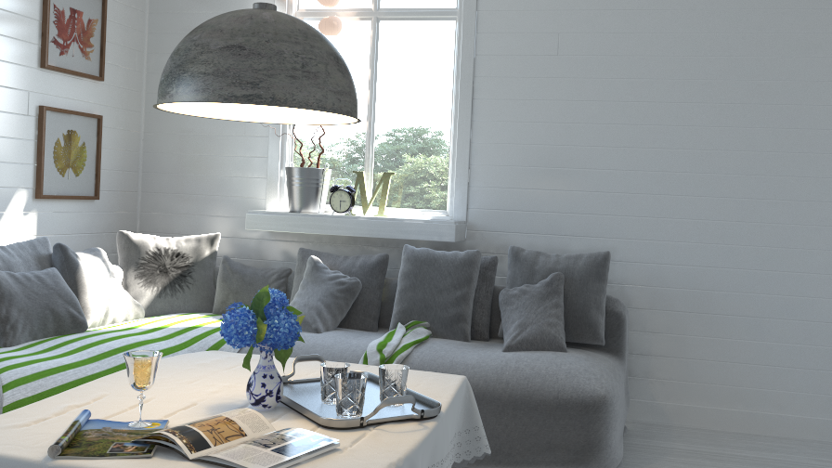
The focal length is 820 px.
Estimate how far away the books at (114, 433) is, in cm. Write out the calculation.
Edge pixels: (48, 447), (155, 447)
Real span: about 26.8 cm
Span in pixels = 155 - 48 = 107 px
Depth = focal length * real span / span in pixels = 820 * 26.8 / 107 = 205.4 cm
